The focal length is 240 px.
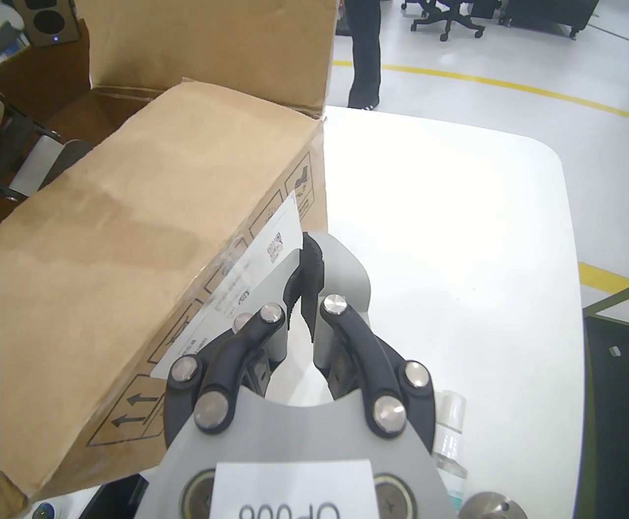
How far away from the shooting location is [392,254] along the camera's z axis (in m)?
0.278

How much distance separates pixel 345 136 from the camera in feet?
1.319

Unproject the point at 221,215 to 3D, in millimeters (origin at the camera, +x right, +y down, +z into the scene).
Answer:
(-45, -19, 126)

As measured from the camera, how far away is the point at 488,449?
176 mm

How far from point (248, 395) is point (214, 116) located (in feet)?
0.557

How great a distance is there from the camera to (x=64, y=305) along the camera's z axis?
0.346 feet

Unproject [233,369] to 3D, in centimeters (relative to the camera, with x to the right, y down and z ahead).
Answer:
(-2.1, 3.4, 6.6)

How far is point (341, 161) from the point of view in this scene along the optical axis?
37.0 cm

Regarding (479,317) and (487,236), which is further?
(487,236)

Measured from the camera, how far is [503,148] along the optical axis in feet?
1.147

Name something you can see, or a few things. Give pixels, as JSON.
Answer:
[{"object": "small clear bottle", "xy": [449, 440]}]

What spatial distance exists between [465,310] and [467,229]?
4.22 inches

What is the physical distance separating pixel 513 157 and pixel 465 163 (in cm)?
8.0

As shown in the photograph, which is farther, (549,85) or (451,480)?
(549,85)

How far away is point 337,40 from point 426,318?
9.075 feet

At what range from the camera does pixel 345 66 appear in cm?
181.2

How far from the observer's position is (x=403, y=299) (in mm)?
249

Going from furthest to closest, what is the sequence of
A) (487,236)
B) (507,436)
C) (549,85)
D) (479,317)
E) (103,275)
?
(549,85)
(487,236)
(479,317)
(507,436)
(103,275)
